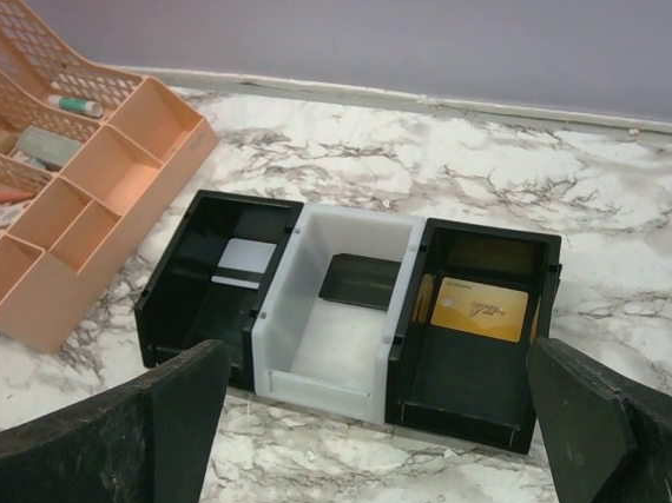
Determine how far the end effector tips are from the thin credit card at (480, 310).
Around 360 mm
